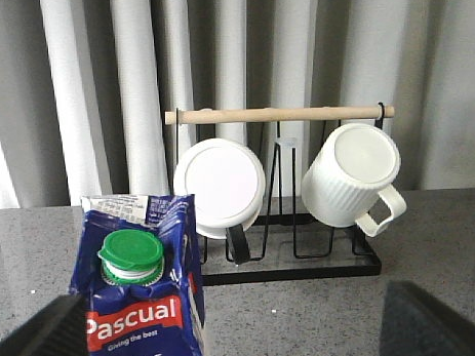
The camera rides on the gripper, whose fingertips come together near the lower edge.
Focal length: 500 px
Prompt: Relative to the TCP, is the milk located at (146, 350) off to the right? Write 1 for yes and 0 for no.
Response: 0

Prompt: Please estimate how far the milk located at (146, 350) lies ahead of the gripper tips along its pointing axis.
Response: Close to 4.7 in.

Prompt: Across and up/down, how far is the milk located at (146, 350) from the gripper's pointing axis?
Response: It's 1.9 in left and 3.7 in down in the gripper's frame.

